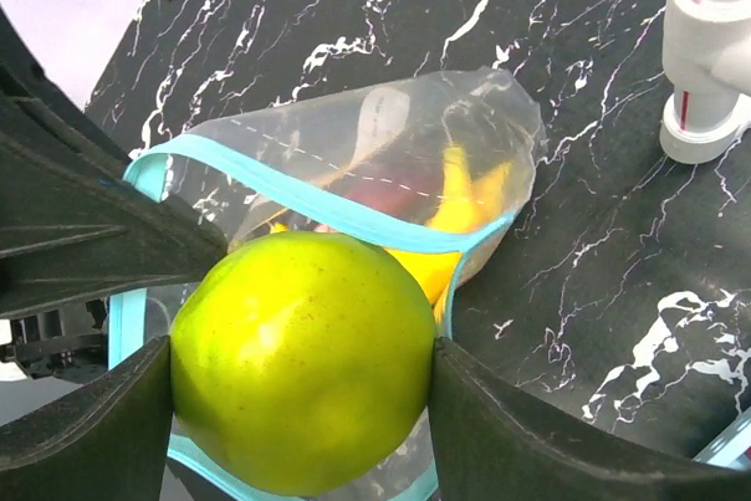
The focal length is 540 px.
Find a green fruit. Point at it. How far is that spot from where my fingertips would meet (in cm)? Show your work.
Where the fingertips would meet: pixel (303, 348), depth ≈ 14.9 cm
Green fruit: pixel (304, 326), depth ≈ 11.4 cm
Ahead = object depth − fingertip depth = 11.4 − 14.9 = -3.5 cm
Right of the fingertips ≈ 0.1 cm
Down from the fingertips ≈ -0.9 cm
Distance = √(ahead² + right² + down²) = √((-3.5)² + 0.1² + (-0.9)²) = 3.6 cm
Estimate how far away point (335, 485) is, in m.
0.126
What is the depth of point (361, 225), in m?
0.139
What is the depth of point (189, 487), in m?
0.469
